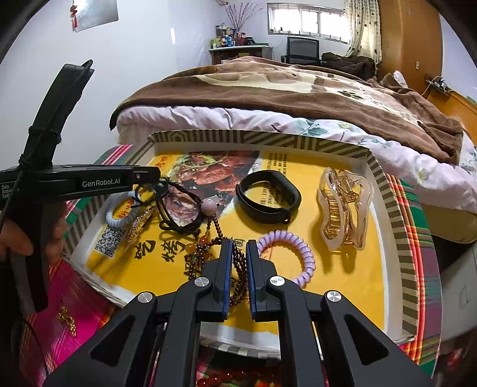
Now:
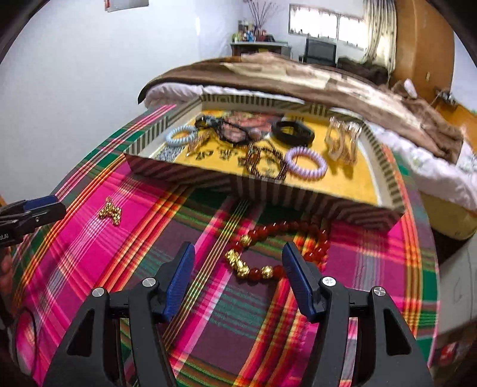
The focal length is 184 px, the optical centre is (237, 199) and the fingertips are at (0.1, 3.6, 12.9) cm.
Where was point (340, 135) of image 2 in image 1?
[341, 203]
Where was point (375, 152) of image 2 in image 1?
[386, 203]
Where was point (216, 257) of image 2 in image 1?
out of view
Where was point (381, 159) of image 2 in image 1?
[394, 217]
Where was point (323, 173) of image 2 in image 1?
[310, 278]
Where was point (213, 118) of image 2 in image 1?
[157, 180]
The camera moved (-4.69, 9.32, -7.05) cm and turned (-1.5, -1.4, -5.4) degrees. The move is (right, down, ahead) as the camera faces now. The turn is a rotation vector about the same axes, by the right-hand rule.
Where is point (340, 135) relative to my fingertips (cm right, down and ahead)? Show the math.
Same point in image 1: (341, 203)
Lens distortion: too large to triangulate
Estimated depth ≈ 19.3 cm
Right of the camera ≈ 12.9 cm
Down from the camera ≈ -8.0 cm
From the fingertips = (right, down, depth) − fingertips = (12.9, -8.0, 19.3) − (0.1, 3.6, 12.9) = (12.8, -11.6, 6.4) cm
Would the fingertips close on that exact spot? no
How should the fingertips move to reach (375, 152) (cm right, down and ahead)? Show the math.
Same point in image 1: (386, 203)
Lens distortion: too large to triangulate
Estimated depth ≈ 20.5 cm
Right of the camera ≈ 20.2 cm
Down from the camera ≈ -6.9 cm
From the fingertips = (right, down, depth) − fingertips = (20.2, -6.9, 20.5) − (0.1, 3.6, 12.9) = (20.1, -10.5, 7.6) cm
Would the fingertips close on that exact spot? no
